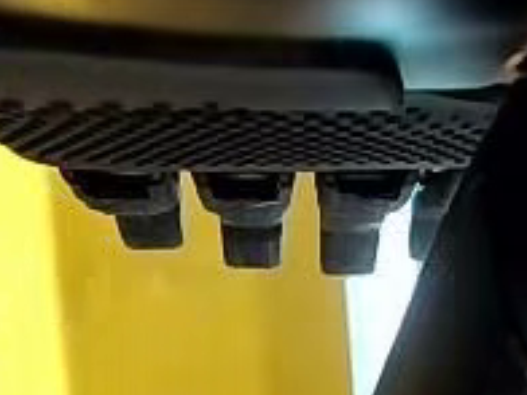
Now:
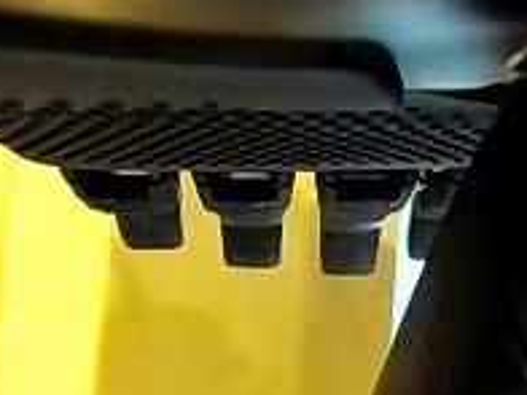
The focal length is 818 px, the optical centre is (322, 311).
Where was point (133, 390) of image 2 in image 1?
[106, 325]
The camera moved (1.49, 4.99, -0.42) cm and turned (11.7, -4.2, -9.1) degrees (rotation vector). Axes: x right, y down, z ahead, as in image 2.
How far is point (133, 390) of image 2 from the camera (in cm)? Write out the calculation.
Match in image 1: (106, 325)
Lens distortion: small
With the camera's turn undone = (106, 325) rotated by (-11.7, 4.2, 9.1) degrees = (152, 463)
Shift in y = 463 - 390 = 73 px
Pixels from centre = 463 - 311 = 152 px
Depth = (focal length · move down - pixels from centre · move ahead) / shift = (818 · 4.99 - 152 · (-0.42)) / 73 = (4081.82 - (-63.84)) / 73 = 4145.66 / 73 = 56.8 cm
